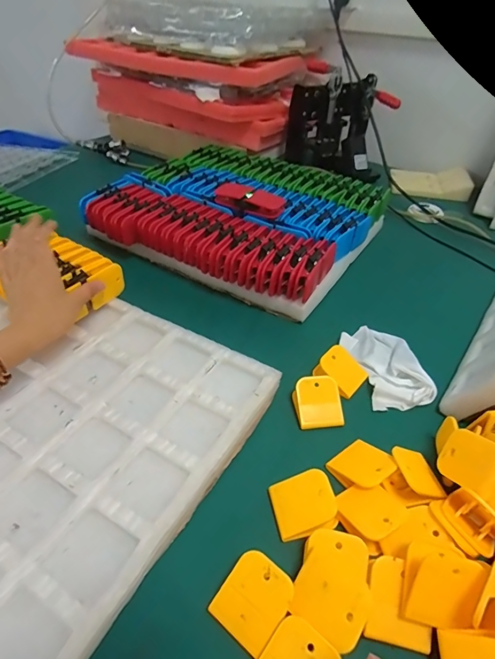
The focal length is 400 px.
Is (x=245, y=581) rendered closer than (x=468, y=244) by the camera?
Yes

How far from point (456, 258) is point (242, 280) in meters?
0.424

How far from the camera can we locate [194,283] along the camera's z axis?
637mm

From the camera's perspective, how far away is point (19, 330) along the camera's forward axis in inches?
16.00

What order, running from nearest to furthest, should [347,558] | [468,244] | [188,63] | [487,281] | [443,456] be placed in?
[347,558] → [443,456] → [487,281] → [468,244] → [188,63]

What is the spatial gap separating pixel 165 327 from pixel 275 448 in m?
0.202

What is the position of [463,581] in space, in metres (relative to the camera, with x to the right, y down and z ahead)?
(0.152, 0.178, 0.283)

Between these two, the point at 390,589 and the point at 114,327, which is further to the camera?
the point at 114,327

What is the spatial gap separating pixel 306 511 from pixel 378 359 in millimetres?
231

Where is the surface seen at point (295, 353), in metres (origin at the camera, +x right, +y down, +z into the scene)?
(0.063, 0.032, 0.527)

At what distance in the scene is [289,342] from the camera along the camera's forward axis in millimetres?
541

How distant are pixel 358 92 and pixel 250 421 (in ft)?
2.554

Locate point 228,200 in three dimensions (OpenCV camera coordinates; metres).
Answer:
(-0.031, -0.209, 0.651)

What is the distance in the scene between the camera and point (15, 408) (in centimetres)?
40.6

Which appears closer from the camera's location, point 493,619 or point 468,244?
point 493,619

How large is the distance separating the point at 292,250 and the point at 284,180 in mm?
260

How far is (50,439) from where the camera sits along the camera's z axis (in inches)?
14.96

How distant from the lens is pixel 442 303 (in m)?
0.664

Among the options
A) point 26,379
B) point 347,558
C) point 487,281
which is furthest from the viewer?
point 487,281

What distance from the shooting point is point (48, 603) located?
0.283 metres

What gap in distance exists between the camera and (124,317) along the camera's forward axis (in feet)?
1.694

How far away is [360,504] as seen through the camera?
350 millimetres

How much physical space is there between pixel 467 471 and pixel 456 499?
3.1 cm
